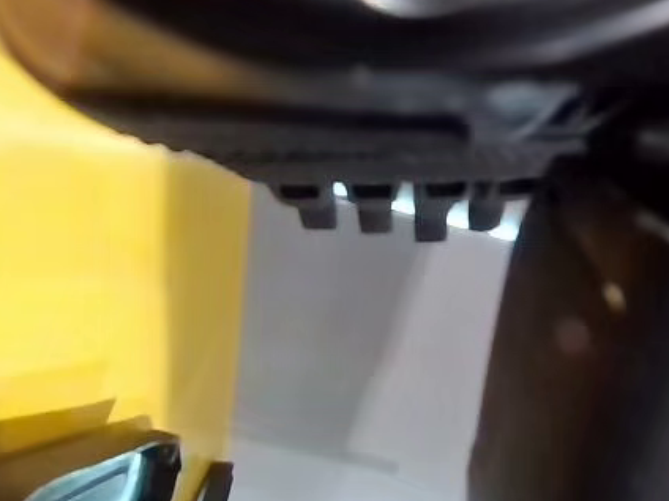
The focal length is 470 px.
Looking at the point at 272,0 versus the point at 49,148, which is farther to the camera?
the point at 49,148

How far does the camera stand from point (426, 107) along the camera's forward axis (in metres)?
0.05

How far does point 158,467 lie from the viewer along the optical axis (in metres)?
0.33

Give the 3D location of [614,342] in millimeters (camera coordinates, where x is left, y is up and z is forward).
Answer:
(-29, -10, 45)

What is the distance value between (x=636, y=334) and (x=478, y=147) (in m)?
0.03

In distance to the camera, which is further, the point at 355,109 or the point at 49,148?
the point at 49,148

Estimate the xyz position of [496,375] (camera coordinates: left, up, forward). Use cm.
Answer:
(-2.5, -2.0, 7.0)

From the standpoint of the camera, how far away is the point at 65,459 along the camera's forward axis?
0.753 ft

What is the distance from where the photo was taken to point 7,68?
0.19 meters

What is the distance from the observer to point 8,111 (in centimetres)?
19.4

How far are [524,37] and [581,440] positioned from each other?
0.04 meters

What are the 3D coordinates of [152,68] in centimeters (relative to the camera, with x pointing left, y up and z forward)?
(1.8, 1.9, 5.2)

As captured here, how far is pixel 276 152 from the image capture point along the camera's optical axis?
6.7cm

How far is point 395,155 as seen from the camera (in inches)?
2.49

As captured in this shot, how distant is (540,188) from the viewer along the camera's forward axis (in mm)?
60

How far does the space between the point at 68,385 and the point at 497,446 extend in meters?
0.27

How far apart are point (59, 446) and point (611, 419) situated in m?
0.26

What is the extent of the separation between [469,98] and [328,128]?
0.02 meters

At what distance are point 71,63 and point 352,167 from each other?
0.04 meters

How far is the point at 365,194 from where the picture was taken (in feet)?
0.35

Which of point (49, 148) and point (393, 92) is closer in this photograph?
point (393, 92)
